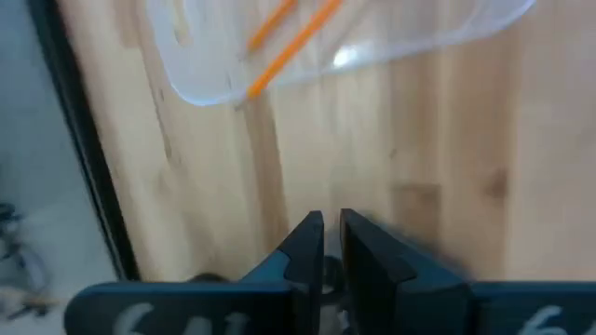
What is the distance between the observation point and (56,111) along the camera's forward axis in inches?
13.67

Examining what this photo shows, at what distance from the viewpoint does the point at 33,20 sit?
299mm

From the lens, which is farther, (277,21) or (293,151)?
(293,151)

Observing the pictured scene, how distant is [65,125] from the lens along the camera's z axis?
0.333 metres

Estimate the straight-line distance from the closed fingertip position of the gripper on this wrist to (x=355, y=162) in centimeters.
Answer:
14.0

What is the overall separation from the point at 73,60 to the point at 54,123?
3.86 inches

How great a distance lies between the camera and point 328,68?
0.228 metres

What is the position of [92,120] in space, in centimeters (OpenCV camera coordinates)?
(-23.4, -5.7, 33.6)

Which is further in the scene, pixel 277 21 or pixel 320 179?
pixel 320 179

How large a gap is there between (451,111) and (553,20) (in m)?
0.072

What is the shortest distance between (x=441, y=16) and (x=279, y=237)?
0.222m

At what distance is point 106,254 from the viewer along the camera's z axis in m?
0.394

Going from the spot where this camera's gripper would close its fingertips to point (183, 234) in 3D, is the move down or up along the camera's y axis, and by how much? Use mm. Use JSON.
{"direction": "down", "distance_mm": 52}

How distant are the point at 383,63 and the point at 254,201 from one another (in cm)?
16.6

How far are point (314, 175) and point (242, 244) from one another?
11.4cm

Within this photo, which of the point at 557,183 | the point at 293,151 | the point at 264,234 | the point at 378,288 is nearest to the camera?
the point at 378,288

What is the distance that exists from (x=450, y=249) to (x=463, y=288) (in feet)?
0.740

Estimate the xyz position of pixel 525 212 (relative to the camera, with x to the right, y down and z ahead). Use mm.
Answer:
(157, 29, 208)

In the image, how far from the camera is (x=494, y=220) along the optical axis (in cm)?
21.7

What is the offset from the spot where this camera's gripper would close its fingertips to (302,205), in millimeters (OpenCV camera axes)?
(-9, 12, 163)

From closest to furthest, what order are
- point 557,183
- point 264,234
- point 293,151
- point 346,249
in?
point 346,249 < point 557,183 < point 293,151 < point 264,234

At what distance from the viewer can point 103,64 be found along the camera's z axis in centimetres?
30.8

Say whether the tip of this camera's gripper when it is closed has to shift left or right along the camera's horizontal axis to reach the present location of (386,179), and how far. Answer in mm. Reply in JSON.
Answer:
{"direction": "right", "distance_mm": 57}

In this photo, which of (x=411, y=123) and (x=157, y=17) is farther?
(x=157, y=17)

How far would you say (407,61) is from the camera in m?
0.208

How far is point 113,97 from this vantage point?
0.317 meters

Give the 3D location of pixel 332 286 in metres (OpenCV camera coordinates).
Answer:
(0.030, 0.109, 0.285)
